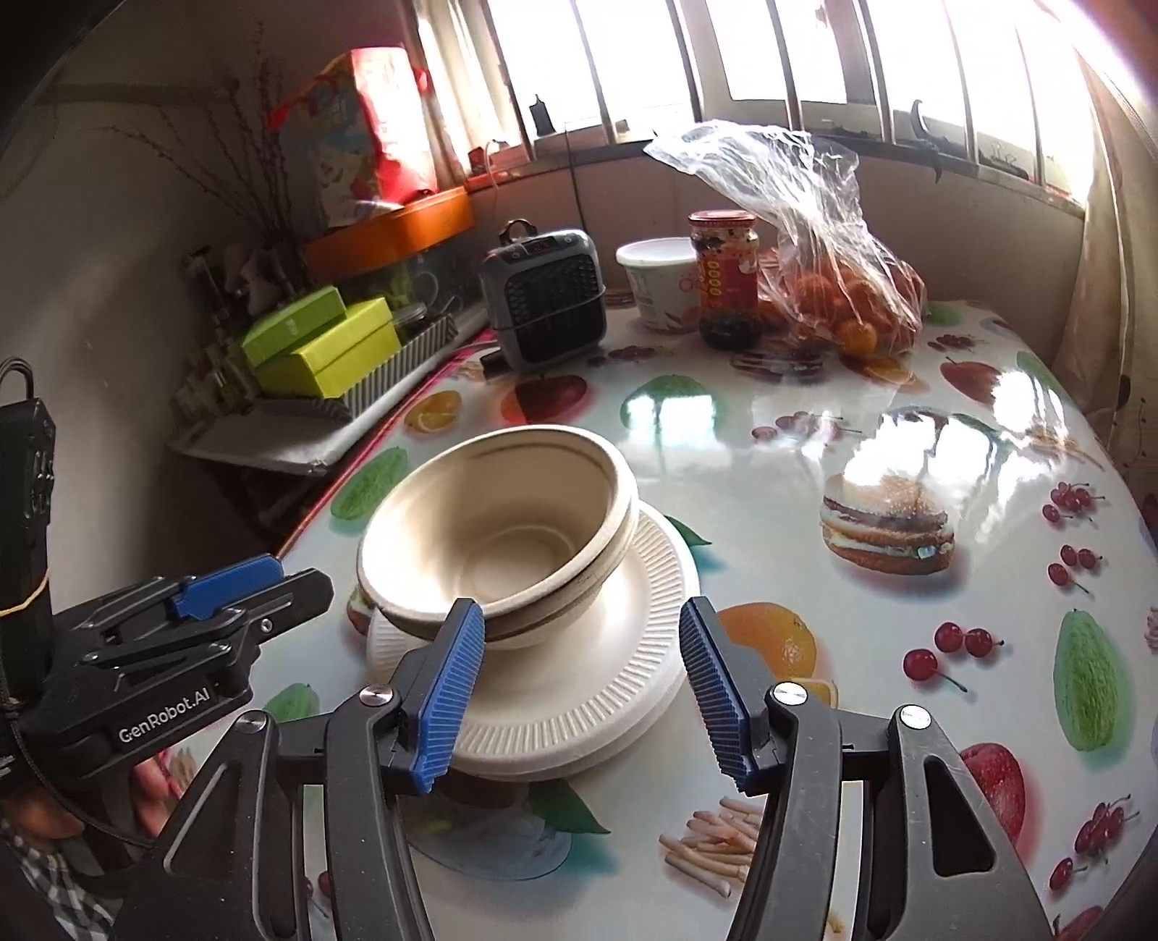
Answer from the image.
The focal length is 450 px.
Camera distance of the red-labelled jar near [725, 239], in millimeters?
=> 337
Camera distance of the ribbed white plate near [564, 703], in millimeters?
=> 174
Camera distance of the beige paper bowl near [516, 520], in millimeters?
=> 244
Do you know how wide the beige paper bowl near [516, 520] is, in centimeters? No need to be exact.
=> 12
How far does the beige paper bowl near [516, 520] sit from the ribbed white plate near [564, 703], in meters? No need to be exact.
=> 0.11
